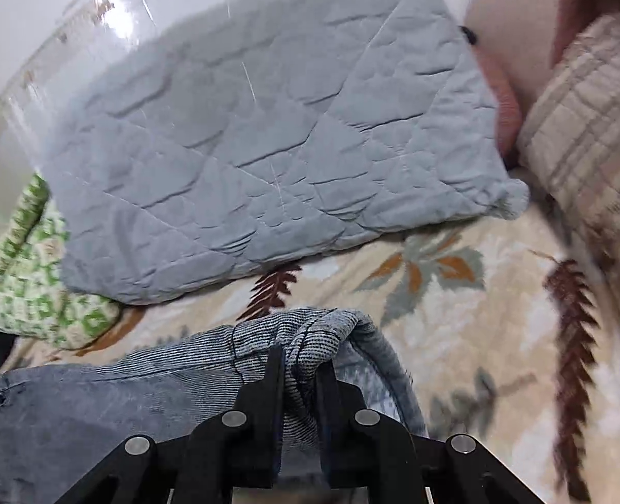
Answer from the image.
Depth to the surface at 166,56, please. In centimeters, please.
31.2 cm
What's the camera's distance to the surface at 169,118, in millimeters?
332 mm
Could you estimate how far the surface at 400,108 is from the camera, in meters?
0.314 m
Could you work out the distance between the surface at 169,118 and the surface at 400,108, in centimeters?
26.7 cm
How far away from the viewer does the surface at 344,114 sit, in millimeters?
321 mm
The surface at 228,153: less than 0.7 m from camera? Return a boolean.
true
